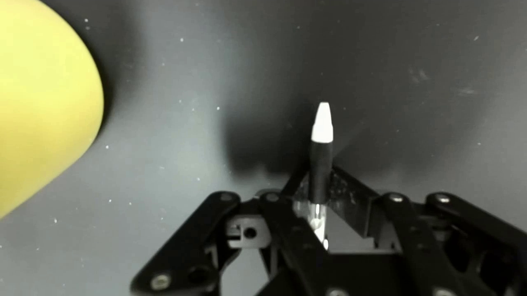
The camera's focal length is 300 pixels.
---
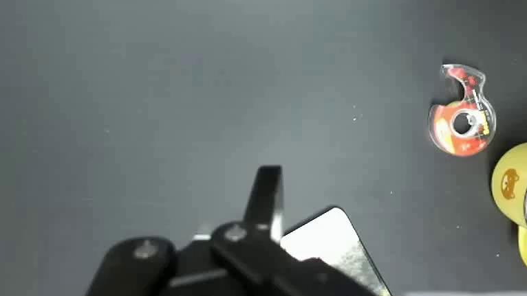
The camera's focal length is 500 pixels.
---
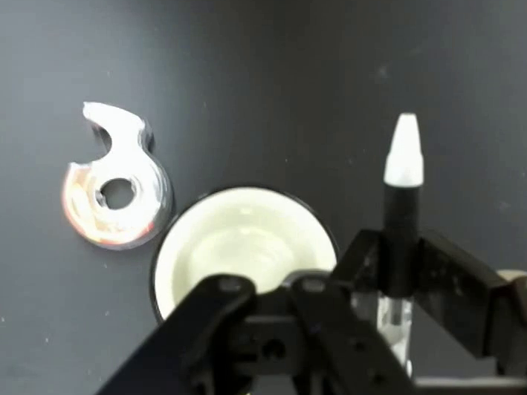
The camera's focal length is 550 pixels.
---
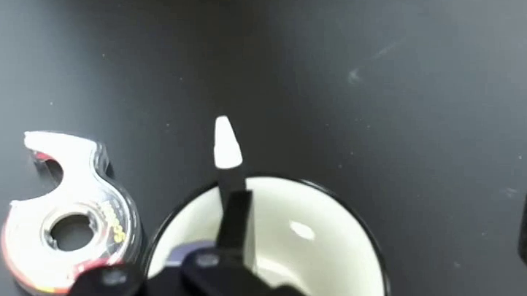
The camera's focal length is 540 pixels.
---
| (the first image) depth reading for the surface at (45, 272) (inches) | 7.3 |
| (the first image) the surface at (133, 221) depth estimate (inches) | 6.9 |
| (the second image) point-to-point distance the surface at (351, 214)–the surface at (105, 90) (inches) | 10.6 |
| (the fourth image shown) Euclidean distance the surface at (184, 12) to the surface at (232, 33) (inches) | 1.5 |
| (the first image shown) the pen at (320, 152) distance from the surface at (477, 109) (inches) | 3.5 |
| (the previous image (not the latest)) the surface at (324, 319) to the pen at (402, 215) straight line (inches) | 2.3 |
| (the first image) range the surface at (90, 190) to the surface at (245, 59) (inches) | 4.4 |
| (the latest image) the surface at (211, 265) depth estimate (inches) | 4.6 |
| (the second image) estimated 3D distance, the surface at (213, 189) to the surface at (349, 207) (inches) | 5.5 |
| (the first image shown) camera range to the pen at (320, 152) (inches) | 6.0 |
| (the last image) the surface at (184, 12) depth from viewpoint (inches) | 14.7 |
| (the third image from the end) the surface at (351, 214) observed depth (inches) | 20.3 |
